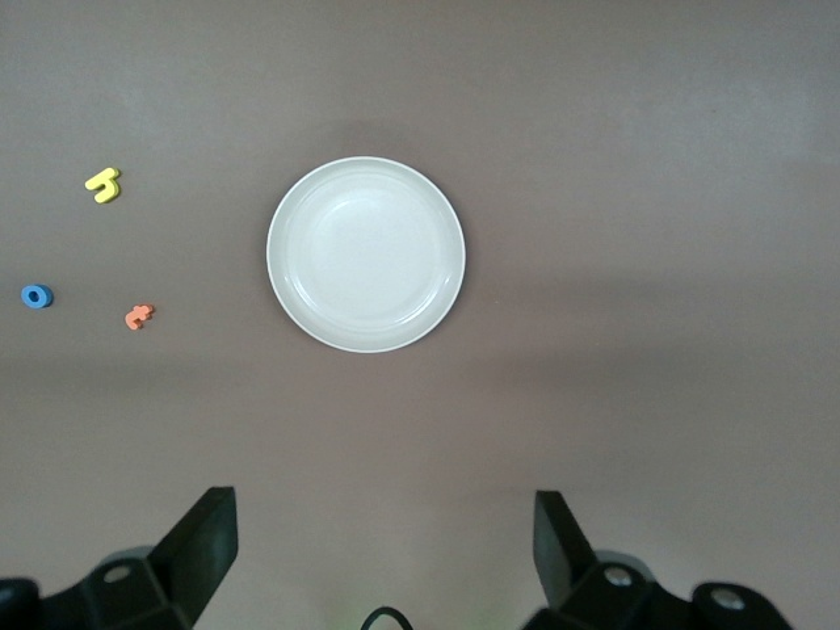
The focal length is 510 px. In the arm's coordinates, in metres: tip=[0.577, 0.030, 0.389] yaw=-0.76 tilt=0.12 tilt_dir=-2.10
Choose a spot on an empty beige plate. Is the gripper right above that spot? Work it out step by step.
Empty beige plate: at (366, 252)
Where the gripper would land: (398, 288)
Gap right in the picture: about -0.033 m
Gap up in the picture: about 0.039 m
Picture right, in the arm's axes = (cos(yaw), sin(yaw)) = (cos(-0.76), sin(-0.76)) = (0.725, -0.689)
Picture up, in the arm's axes = (-sin(yaw), cos(yaw)) = (0.689, 0.725)
Move = gap right * picture right + gap up * picture up = -0.033 * (0.725, -0.689) + 0.039 * (0.689, 0.725) = (0.003, 0.051) m
Goal = tip + move = (0.577, 0.030) + (0.003, 0.051) = (0.580, 0.081) m
Length of the move = sqrt(0.003^2 + 0.051^2) = 0.051 m
Lined up (within 0.02 m)? 0.051 >= 0.02, so no
